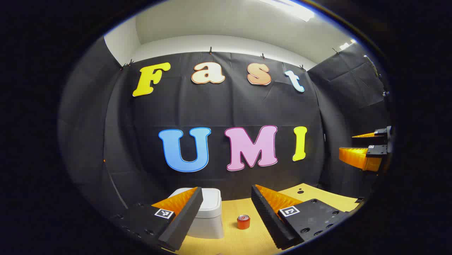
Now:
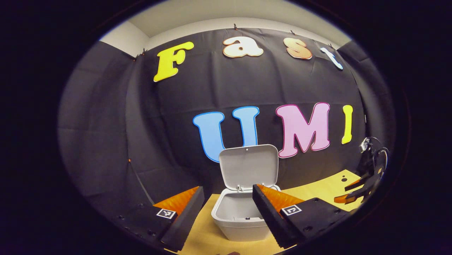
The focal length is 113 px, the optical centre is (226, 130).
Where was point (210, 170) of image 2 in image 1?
[170, 177]
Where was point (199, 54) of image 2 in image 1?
[172, 77]
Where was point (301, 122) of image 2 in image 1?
[247, 142]
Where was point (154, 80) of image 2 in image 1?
[133, 94]
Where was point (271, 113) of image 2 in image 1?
[221, 134]
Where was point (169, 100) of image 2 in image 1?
[143, 114]
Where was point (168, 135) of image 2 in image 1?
[138, 144]
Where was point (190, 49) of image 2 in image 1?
[166, 70]
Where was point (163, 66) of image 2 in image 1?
[142, 83]
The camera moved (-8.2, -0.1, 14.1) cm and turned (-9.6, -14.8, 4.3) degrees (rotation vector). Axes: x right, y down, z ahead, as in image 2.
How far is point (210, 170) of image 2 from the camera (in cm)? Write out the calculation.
In image 1: (170, 177)
Lens distortion: too large to triangulate
Depth ≈ 62.2 cm
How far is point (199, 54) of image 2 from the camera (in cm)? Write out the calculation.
In image 1: (172, 77)
Lens distortion: too large to triangulate
Depth ≈ 51.1 cm
